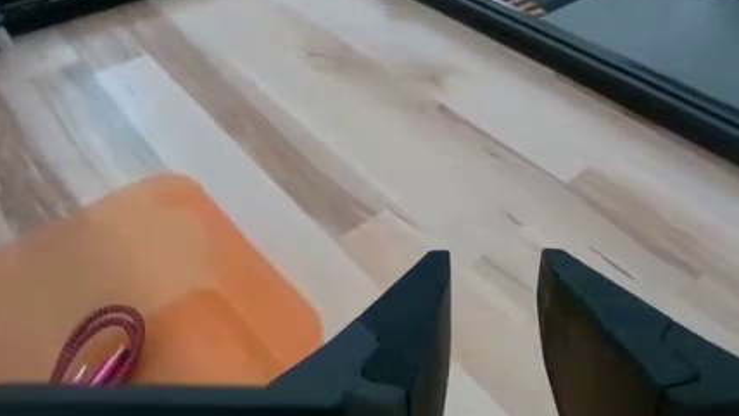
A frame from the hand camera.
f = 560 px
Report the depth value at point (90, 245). Point (90, 245) is at a depth of 26.3 cm.
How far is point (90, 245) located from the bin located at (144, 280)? The vector from point (90, 245) to the bin located at (144, 280) has a length of 3.4 cm.
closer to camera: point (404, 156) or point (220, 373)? Point (404, 156) and point (220, 373) differ in depth, and the closer of them is point (220, 373).
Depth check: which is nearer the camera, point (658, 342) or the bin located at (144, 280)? For point (658, 342) versus the bin located at (144, 280), closer to the camera is point (658, 342).
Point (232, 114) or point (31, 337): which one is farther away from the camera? Between point (232, 114) and point (31, 337), the more distant from the lens is point (232, 114).
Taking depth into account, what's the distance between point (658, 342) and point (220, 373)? The real-world distance between point (658, 342) and point (220, 373) is approximately 23.3 cm.
